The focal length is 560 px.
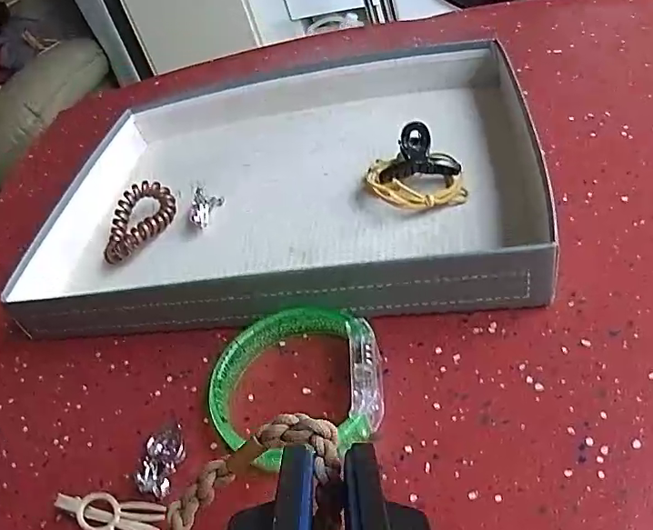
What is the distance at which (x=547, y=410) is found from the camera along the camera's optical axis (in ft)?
0.638

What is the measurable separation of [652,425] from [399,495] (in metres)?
0.099

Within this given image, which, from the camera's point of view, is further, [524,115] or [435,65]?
[435,65]

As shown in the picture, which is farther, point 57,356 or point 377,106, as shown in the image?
point 377,106

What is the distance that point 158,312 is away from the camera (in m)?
0.263

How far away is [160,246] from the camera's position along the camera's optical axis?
32.6cm

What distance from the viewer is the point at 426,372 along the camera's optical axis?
22.2 cm

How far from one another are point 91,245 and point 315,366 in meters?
0.200

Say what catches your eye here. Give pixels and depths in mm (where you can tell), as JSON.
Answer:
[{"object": "brown braided bracelet", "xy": [229, 475]}, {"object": "beige loop clip", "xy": [115, 516], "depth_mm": 201}]

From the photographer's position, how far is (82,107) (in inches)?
22.98

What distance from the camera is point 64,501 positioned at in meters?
0.206

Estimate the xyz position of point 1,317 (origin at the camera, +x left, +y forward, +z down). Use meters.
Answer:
(0.223, 0.337, 0.031)

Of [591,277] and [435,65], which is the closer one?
[591,277]

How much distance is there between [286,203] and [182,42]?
3.124ft

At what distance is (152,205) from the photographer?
0.363 meters

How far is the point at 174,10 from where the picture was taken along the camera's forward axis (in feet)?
3.472

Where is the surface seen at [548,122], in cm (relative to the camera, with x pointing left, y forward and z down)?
(-13.9, 32.6, -9.2)

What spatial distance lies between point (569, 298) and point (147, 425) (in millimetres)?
197
